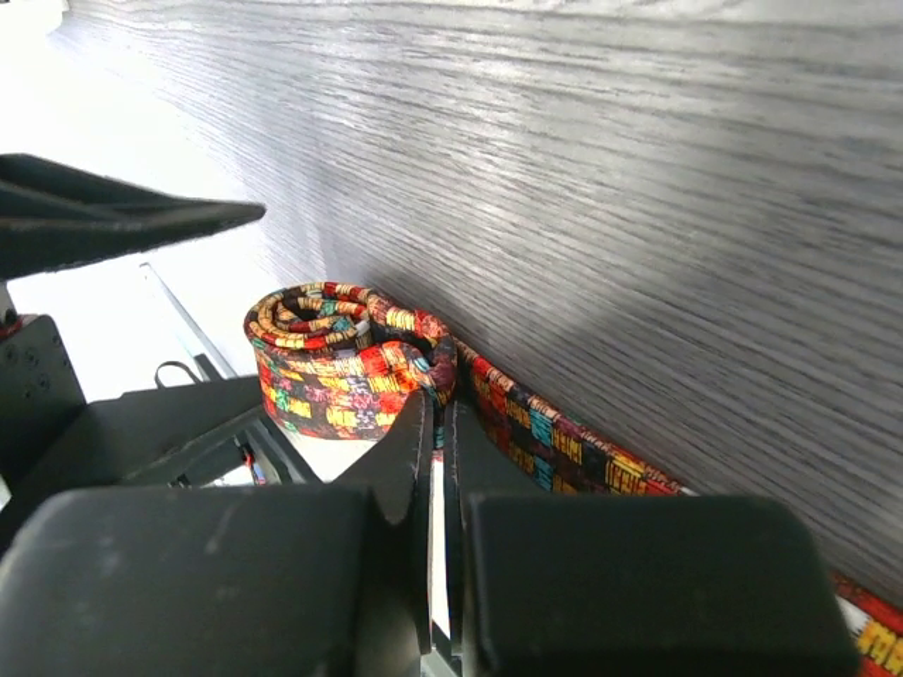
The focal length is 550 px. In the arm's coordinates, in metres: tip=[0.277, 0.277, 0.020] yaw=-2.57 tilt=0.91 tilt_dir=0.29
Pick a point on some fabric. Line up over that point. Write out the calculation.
Fabric: pixel (343, 353)
Spot straight below the gripper: (466, 391)
Offset right in the image ≈ -0.022 m
Offset up in the image ≈ 0.013 m
Image right, in the arm's axes = (cos(yaw), sin(yaw)) = (cos(-2.57), sin(-2.57)) = (-0.841, -0.541)
Image up, in the arm's axes = (-sin(yaw), cos(yaw)) = (0.541, -0.841)
Move = offset right × image right + offset up × image up = -0.022 × (-0.841, -0.541) + 0.013 × (0.541, -0.841) = (0.026, 0.001) m
Goal = tip + move = (0.277, 0.277) + (0.026, 0.001) = (0.303, 0.278) m
Distance to move = √(0.026² + 0.001²) = 0.026 m
Already lined up (within 0.02 m)? 0.026 ≥ 0.02, so no
